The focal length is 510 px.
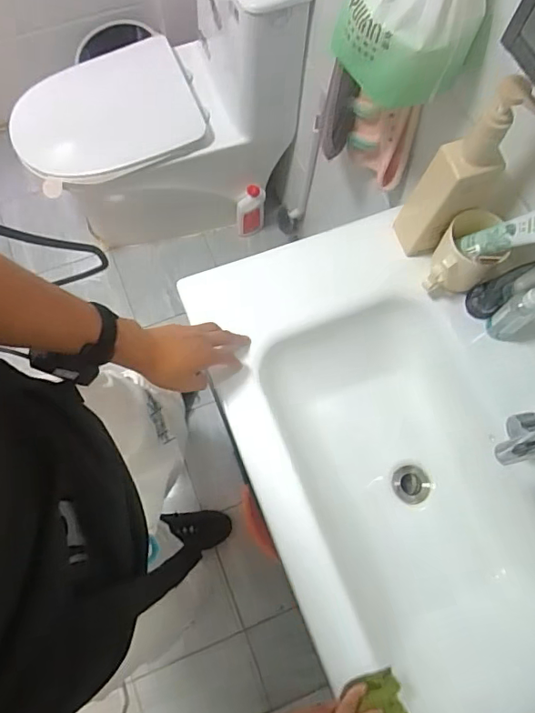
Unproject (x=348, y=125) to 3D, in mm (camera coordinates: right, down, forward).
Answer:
(146, -416, 915)

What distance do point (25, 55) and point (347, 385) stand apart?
148.1cm

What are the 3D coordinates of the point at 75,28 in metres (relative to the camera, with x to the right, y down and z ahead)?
(-0.566, -0.970, 1.505)

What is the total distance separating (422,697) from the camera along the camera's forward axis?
0.654m

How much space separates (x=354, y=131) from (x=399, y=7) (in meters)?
0.345

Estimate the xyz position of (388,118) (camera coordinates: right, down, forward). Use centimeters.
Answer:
(20.8, -40.8, 87.2)

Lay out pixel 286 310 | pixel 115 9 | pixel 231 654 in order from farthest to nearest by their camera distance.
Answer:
1. pixel 115 9
2. pixel 231 654
3. pixel 286 310

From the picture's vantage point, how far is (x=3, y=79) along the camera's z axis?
5.253 feet

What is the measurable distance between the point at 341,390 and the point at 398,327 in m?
0.143

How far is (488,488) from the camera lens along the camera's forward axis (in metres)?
0.770

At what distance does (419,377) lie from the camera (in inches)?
32.25

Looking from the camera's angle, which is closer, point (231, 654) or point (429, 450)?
point (429, 450)

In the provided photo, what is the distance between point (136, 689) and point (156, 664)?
7.1 centimetres

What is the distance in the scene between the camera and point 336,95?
0.891 meters

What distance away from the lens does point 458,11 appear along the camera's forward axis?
587 millimetres

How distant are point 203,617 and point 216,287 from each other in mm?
1027

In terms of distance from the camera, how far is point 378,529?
81.5 centimetres

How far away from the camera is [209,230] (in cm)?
165.6

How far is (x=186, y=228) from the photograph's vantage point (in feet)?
5.354

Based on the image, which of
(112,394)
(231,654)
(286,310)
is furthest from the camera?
(231,654)

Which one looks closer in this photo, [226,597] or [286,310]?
[286,310]

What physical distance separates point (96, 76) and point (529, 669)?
5.081 feet

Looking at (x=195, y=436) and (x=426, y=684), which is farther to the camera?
(x=195, y=436)
